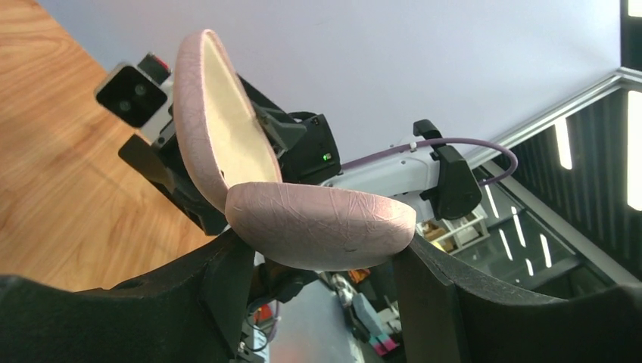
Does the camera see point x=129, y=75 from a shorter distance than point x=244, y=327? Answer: yes
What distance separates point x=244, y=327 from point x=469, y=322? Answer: roughly 492 millimetres
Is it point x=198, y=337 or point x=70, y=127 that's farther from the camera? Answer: point x=70, y=127
